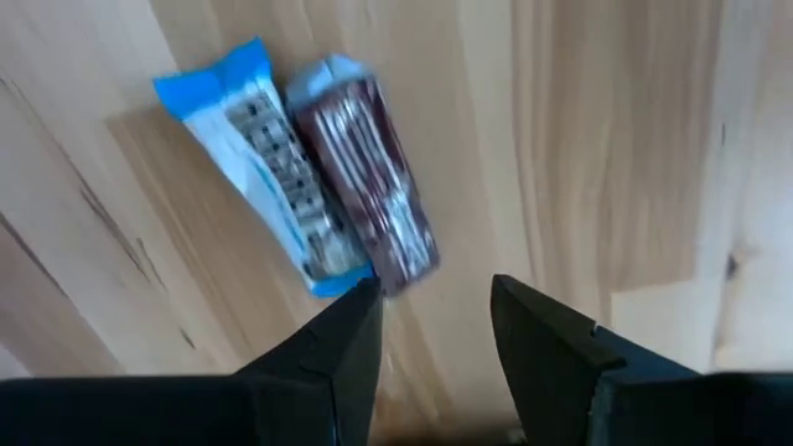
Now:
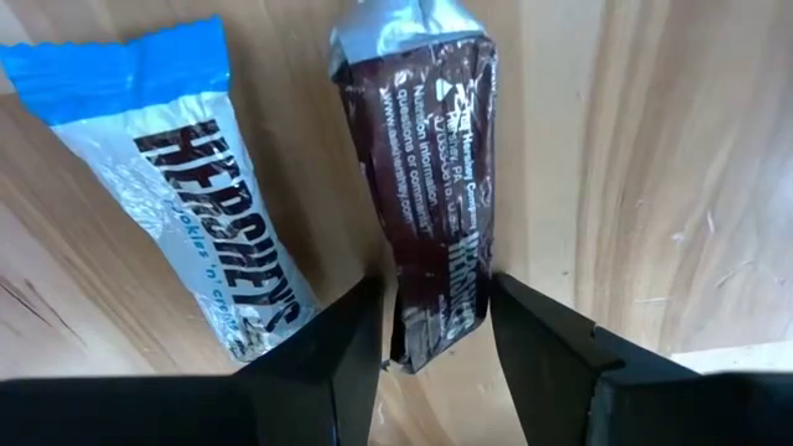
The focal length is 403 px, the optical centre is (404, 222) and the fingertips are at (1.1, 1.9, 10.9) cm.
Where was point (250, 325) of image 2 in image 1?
[315, 241]
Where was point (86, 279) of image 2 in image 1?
[181, 240]
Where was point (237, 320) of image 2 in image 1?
[303, 241]
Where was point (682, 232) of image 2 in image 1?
[593, 187]
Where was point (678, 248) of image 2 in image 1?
[594, 198]
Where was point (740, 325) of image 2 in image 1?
[655, 261]
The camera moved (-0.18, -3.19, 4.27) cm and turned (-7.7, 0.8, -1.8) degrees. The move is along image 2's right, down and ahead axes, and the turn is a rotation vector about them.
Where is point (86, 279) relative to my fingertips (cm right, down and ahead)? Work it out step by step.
In image 1: (181, 240)
Lens distortion: small
With the camera's turn undone = (181, 240) rotated by (7.7, -0.8, 1.8) degrees = (173, 178)
Shift in y = 178 − 279 = -101 px
Pixels from centre = 178 − 222 = -44 px
Depth = (focal length × move down − pixels from centre × move ahead) / shift = (403 × (-3.19) − (-44) × 4.27) / (-101) = (-1285.57 − (-187.88)) / (-101) = -1097.69 / (-101) = 10.9 cm
Right of the camera ≈ -8.8 cm
Down from the camera ≈ 1.5 cm
Offset = (right, down, depth) − fingertips = (-8.8, 1.5, 10.9) − (1.1, 1.9, 10.9) = (-9.9, -0.4, 0.0) cm
Between the fingers? no
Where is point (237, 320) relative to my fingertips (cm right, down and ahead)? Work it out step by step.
In image 1: (303, 241)
Lens distortion: small
With the camera's turn undone = (303, 241) rotated by (7.7, -0.8, 1.8) degrees = (297, 183)
Shift in y = 183 − 320 = -137 px
Pixels from centre = 183 − 222 = -39 px
Depth = (focal length × move down − pixels from centre × move ahead) / shift = (403 × (-3.19) − (-39) × 4.27) / (-137) = (-1285.57 − (-166.53)) / (-137) = -1119.04 / (-137) = 8.2 cm
Right of the camera = (x − centre x) × depth / focal length = (237 − 404) × 8.2 / 403 = -3.4 cm
Down from the camera = (y − centre y) × depth / focal length = (320 − 222) × 8.2 / 403 = 2.0 cm
Offset = (right, down, depth) − fingertips = (-3.4, 2.0, 8.2) − (1.1, 1.9, 10.9) = (-4.5, 0.1, -2.7) cm
Between the fingers? maybe
